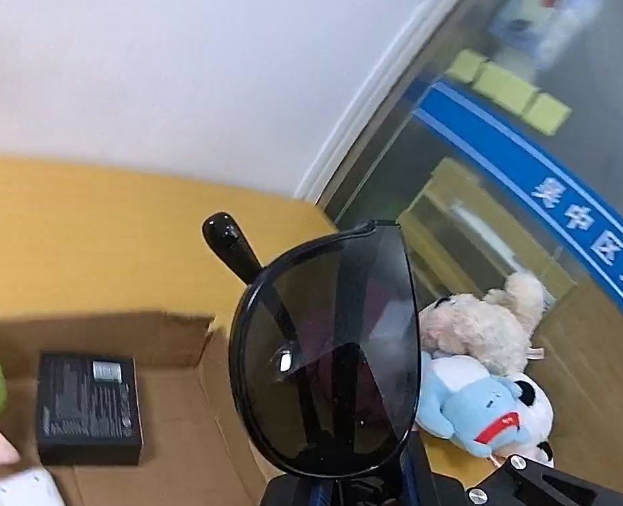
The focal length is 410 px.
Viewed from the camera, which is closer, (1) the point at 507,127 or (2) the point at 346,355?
(2) the point at 346,355

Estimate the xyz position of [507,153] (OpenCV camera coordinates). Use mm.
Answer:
(381, -215, 732)

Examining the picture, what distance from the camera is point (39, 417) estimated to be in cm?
26.2

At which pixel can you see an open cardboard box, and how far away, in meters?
(177, 332), 0.403 meters

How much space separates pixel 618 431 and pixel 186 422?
2.248 ft

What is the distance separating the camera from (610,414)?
20.49 inches

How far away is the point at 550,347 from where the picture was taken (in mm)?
630

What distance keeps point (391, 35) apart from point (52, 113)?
2.223 feet

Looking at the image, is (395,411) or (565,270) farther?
(565,270)

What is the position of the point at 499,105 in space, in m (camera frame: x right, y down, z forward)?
(0.376, -0.327, 0.750)

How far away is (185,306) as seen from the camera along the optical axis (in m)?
0.53

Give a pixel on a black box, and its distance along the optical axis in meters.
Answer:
(89, 408), 0.293 meters

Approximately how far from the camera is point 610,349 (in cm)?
54.0

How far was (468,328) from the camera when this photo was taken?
1.842ft

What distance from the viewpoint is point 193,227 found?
2.238 ft

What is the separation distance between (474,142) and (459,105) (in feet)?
0.33

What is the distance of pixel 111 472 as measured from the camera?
29.5cm

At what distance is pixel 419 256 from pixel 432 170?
198 millimetres

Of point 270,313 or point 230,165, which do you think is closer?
point 270,313
